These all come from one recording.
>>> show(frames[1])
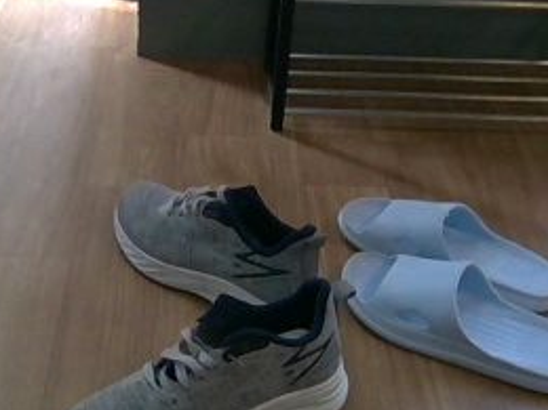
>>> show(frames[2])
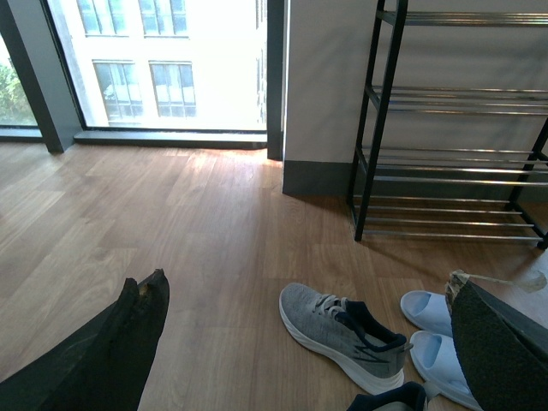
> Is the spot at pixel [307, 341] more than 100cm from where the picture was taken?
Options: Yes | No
No
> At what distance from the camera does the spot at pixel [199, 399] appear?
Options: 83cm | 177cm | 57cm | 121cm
57cm
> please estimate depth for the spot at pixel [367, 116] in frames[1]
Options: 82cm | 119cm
119cm
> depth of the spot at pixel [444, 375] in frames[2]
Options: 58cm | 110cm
58cm
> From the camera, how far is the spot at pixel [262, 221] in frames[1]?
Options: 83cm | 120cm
83cm
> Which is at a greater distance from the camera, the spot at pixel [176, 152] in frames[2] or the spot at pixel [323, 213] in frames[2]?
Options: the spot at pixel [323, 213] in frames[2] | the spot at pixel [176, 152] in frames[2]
the spot at pixel [176, 152] in frames[2]
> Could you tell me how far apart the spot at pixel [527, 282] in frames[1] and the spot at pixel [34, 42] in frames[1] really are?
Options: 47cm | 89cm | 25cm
89cm
